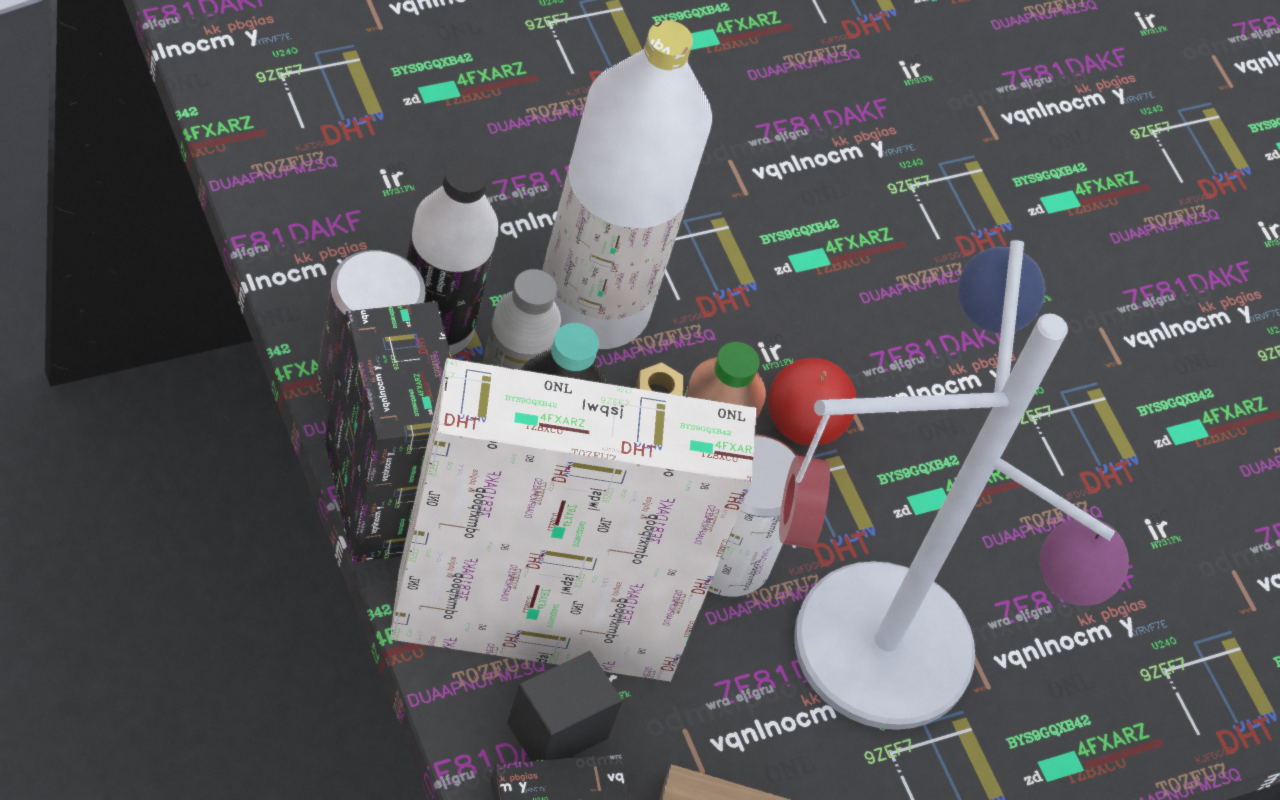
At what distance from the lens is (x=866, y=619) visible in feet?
6.807

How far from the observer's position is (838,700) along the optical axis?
203.6 cm

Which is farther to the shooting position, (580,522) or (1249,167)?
(1249,167)

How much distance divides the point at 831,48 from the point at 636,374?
0.375 meters

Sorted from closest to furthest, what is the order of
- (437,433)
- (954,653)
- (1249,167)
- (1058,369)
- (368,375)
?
1. (437,433)
2. (368,375)
3. (954,653)
4. (1058,369)
5. (1249,167)

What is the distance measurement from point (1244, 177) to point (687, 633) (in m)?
0.705

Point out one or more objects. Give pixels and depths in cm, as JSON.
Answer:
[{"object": "bottle", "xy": [628, 187], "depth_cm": 201.1}]

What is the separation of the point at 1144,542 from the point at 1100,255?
0.862 ft

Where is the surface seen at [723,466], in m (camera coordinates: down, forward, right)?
(0.041, 1.812, 0.052)

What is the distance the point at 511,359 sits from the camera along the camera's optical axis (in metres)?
2.082

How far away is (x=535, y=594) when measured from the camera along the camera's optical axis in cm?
194.6

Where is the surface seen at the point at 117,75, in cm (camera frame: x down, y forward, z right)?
(-29.3, 262.9, -47.2)

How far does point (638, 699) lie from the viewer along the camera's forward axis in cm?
202.3

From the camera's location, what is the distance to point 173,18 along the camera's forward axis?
2274mm

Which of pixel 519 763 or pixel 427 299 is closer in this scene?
pixel 519 763

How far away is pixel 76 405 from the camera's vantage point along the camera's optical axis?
9.888ft

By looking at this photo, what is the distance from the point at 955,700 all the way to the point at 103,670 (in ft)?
3.608

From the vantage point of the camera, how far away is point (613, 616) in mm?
1964
